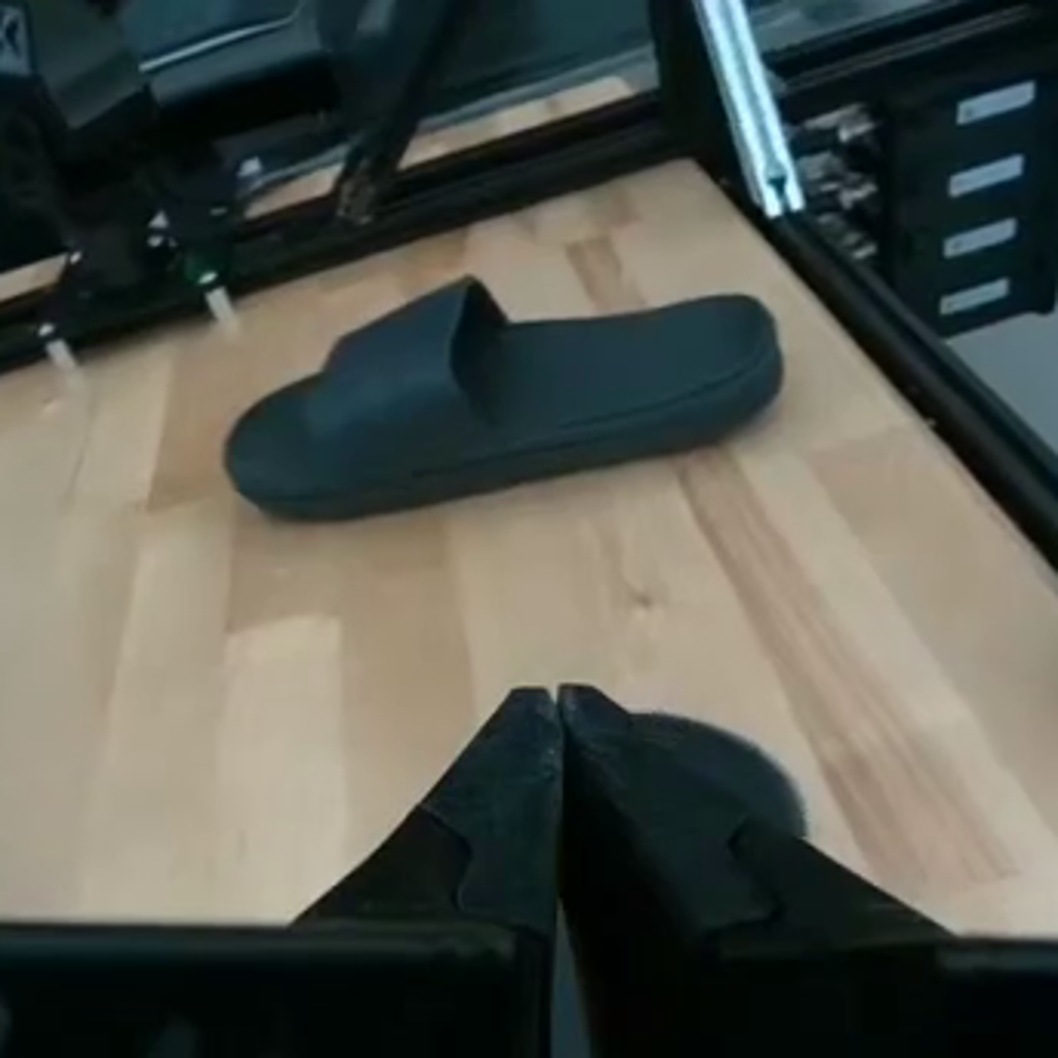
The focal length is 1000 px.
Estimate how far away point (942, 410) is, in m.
0.377
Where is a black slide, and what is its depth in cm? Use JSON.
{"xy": [465, 401], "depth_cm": 39.3}
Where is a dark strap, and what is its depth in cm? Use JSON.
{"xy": [389, 401], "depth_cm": 39.4}
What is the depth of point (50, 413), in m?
0.588
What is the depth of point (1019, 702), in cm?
28.3
